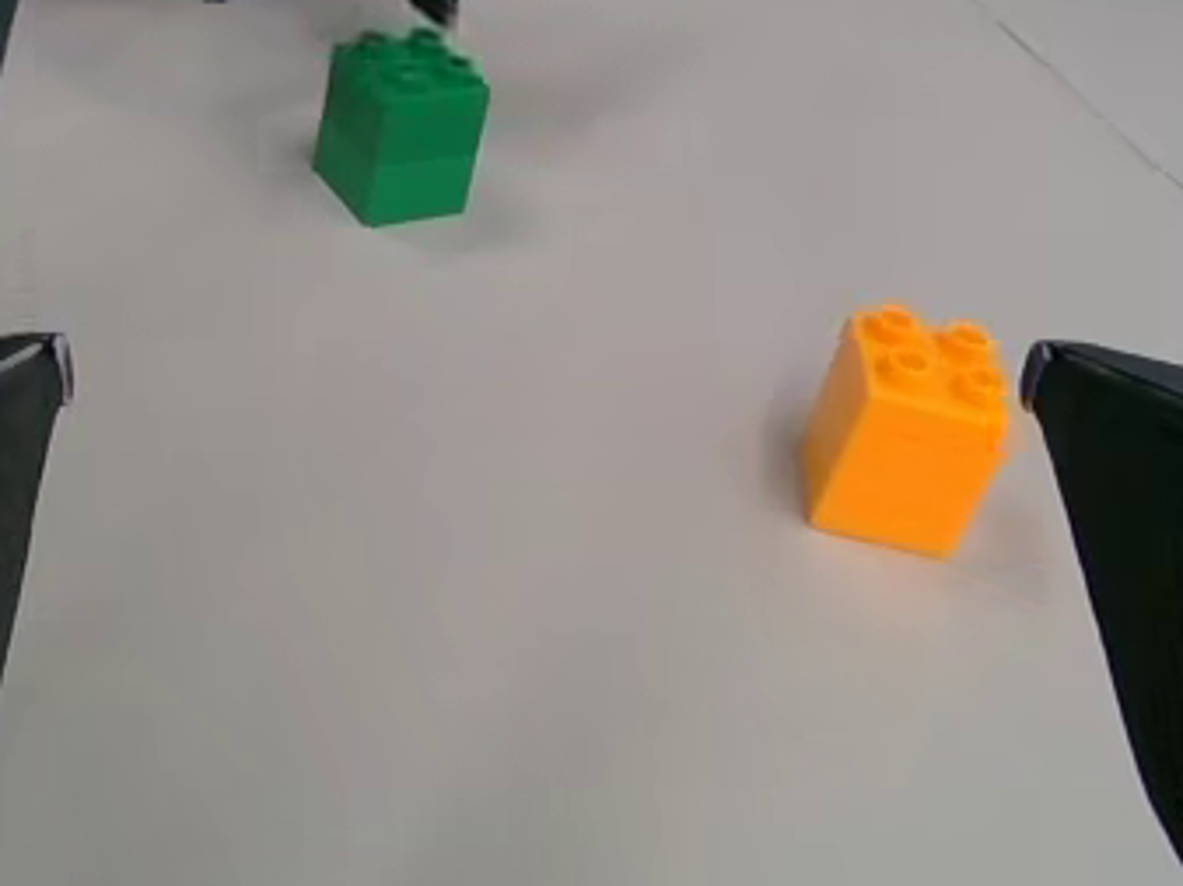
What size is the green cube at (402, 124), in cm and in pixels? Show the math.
Actual size ~ 4.8 cm
Edge pixels: (384, 220), (420, 31)
Size in pixels = sqrt((420 - 384)**2 + (220 - 31)**2) = 192 px
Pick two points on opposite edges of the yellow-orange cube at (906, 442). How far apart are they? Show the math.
Actual size ~ 4.5 cm
Edge pixels: (881, 542), (934, 331)
Size in pixels = sqrt((934 - 881)**2 + (542 - 331)**2) = 218 px
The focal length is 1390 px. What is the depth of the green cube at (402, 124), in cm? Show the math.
Distance = focal length * actual size / size in pixels = 1390 * 4.8 / 192 = 34.8 cm
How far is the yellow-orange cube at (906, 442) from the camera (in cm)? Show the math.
Distance = focal length * actual size / size in pixels = 1390 * 4.5 / 218 = 28.7 cm
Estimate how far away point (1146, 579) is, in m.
0.085
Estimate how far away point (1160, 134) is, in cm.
51.4
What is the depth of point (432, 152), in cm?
35.0
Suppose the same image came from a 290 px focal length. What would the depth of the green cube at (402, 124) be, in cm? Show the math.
Distance = focal length * actual size / size in pixels = 290 * 4.8 / 192 = 7.2 cm
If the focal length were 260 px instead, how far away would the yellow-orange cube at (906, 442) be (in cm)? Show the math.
Distance = focal length * actual size / size in pixels = 260 * 4.5 / 218 = 5.4 cm
